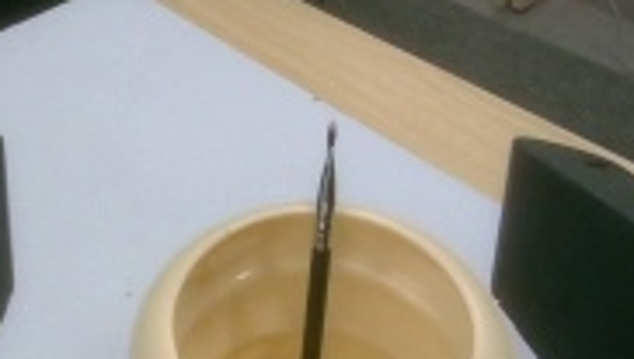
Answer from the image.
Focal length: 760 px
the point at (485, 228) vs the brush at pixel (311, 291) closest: The brush at pixel (311, 291).
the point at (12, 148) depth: 40 cm.
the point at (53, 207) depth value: 37 cm.
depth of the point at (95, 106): 43 cm.
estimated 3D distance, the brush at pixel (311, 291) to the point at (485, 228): 16 cm.
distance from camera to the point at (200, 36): 49 cm.
